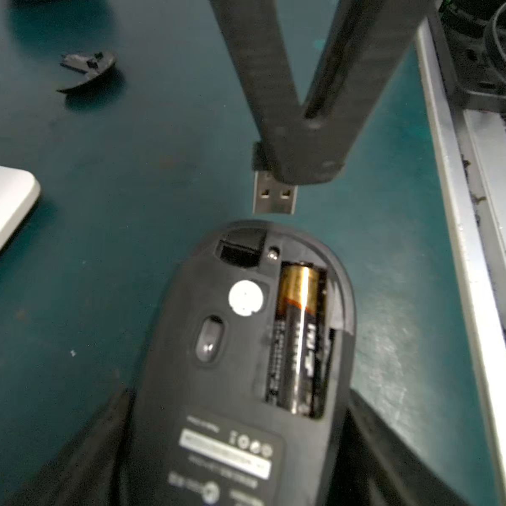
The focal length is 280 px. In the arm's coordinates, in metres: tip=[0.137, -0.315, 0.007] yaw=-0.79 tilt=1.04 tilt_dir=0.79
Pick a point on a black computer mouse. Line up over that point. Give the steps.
Black computer mouse: pixel (243, 351)
Where the gripper would land: (236, 405)
Offset right in the image ~ 0.003 m
Offset up in the image ~ 0.008 m
Image right, in the arm's axes = (cos(yaw), sin(yaw)) = (cos(-0.79), sin(-0.79)) = (0.704, -0.710)
Image up, in the arm's axes = (-sin(yaw), cos(yaw)) = (0.710, 0.704)
Move = offset right * image right + offset up * image up = 0.003 * (0.704, -0.710) + 0.008 * (0.710, 0.704) = (0.008, 0.004) m
Target = tip + move = (0.137, -0.315) + (0.008, 0.004) = (0.145, -0.311) m
Length of the move = sqrt(0.008**2 + 0.004**2) = 0.009 m
Lined up already (within 0.02 m)? 0.009 < 0.02, so yes
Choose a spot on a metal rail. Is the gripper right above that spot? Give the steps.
Metal rail: pixel (492, 262)
Where the gripper would land: (236, 405)
Offset right in the image ~ 0.116 m
Offset up in the image ~ 0.055 m
Image right, in the arm's axes = (cos(yaw), sin(yaw)) = (cos(-0.79), sin(-0.79)) = (0.704, -0.710)
Image up, in the arm's axes = (-sin(yaw), cos(yaw)) = (0.710, 0.704)
Move = offset right * image right + offset up * image up = 0.116 * (0.704, -0.710) + 0.055 * (0.710, 0.704) = (0.121, -0.044) m
Target = tip + move = (0.137, -0.315) + (0.121, -0.044) = (0.258, -0.359) m
Length of the move = sqrt(0.121**2 + (-0.044)**2) = 0.129 m
Lined up (within 0.02 m)? 0.129 >= 0.02, so no
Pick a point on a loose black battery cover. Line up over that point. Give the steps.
Loose black battery cover: pixel (89, 69)
Where the gripper would land: (236, 405)
Offset right in the image ~ -0.106 m
Offset up in the image ~ 0.202 m
Image right, in the arm's axes = (cos(yaw), sin(yaw)) = (cos(-0.79), sin(-0.79)) = (0.704, -0.710)
Image up, in the arm's axes = (-sin(yaw), cos(yaw)) = (0.710, 0.704)
Move = offset right * image right + offset up * image up = -0.106 * (0.704, -0.710) + 0.202 * (0.710, 0.704) = (0.069, 0.217) m
Target = tip + move = (0.137, -0.315) + (0.069, 0.217) = (0.206, -0.098) m
Length of the move = sqrt(0.069**2 + 0.217**2) = 0.228 m
Lined up already (within 0.02 m)? 0.228 >= 0.02, so no
